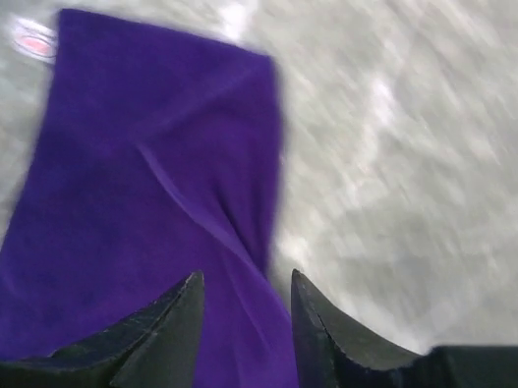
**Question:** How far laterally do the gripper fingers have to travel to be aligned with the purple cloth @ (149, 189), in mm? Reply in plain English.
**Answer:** For the purple cloth: 77 mm to the left.

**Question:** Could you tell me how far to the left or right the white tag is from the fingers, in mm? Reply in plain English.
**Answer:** 169 mm to the left, roughly.

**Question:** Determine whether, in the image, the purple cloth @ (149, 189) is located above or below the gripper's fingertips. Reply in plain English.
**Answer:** In the image, the purple cloth @ (149, 189) is above the gripper's fingertips.

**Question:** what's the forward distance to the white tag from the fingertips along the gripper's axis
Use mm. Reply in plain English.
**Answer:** 218 mm or so.

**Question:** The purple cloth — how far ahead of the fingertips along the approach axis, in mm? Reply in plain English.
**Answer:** Roughly 126 mm ahead of the tips.

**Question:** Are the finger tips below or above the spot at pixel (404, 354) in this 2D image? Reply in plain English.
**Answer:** The finger tips appear above the spot at pixel (404, 354) in the 2D image.

